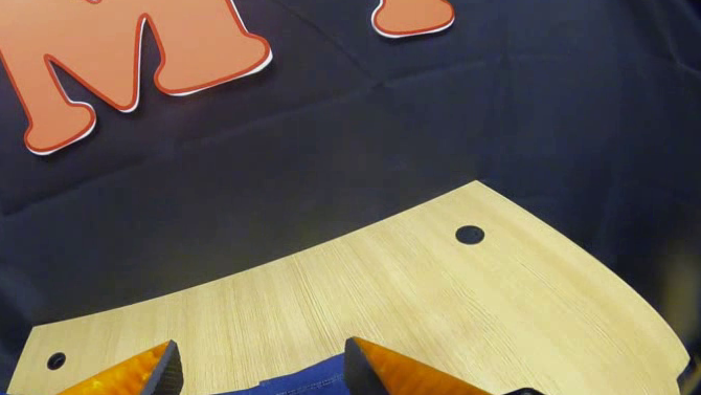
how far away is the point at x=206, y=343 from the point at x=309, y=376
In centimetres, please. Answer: roughly 18.2 cm
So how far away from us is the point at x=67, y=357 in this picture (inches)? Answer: roughly 15.1 in
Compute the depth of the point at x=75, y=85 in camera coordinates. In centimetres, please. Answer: roughly 27.6 cm
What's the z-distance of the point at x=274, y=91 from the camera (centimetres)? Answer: roughly 40.2 cm
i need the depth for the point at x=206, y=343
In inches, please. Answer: roughly 16.7 in
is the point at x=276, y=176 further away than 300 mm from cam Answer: yes
